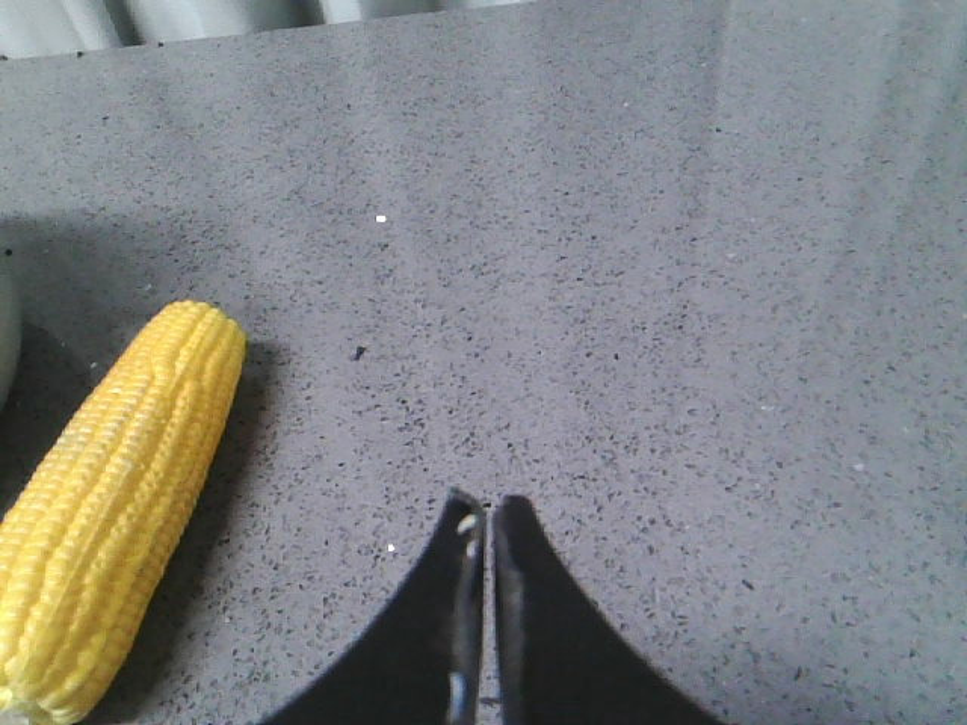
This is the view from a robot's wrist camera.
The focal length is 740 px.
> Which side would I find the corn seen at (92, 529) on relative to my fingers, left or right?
Should be left.
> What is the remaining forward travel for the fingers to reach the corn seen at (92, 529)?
That'd be 9.4 cm.
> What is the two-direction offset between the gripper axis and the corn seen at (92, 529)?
The gripper should go 11.9 cm left and 5.9 cm down.
